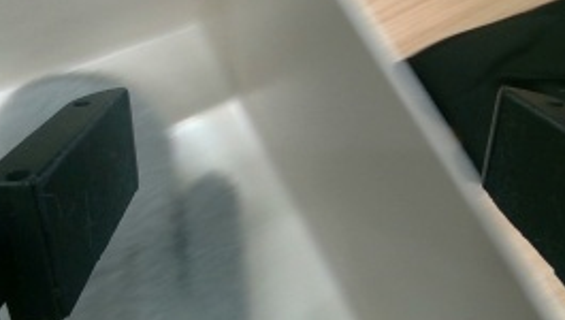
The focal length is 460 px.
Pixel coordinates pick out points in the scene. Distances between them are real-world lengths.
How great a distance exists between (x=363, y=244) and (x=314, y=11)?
101mm

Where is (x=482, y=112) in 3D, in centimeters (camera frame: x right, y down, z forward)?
(12.1, -2.9, 27.8)

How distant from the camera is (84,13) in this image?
22.6 cm

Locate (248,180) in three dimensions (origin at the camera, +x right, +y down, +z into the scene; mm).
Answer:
(-19, 11, 255)

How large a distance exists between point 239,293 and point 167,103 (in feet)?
0.360

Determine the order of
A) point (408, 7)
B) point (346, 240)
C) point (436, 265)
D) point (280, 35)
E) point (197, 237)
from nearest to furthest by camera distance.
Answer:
point (436, 265) < point (280, 35) < point (346, 240) < point (197, 237) < point (408, 7)

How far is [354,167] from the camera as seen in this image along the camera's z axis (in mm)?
183

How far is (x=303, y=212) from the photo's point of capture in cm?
24.9

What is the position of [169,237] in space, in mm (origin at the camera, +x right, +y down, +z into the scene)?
(-57, 39, 238)

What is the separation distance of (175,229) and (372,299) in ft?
0.336

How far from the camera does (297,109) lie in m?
0.209

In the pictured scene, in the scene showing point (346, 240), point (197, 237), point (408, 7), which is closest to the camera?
point (346, 240)

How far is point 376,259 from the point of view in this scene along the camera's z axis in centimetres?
19.9

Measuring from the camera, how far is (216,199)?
0.248 metres

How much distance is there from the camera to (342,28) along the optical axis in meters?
0.152

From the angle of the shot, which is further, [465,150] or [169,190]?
[465,150]

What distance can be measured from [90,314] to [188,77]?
0.436 ft

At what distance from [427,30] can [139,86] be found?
0.194m

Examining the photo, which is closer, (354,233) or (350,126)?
(350,126)

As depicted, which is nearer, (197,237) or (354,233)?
(354,233)

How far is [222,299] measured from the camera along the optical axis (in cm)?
23.4

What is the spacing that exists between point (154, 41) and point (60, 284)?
220mm

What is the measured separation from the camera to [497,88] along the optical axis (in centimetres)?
28.7
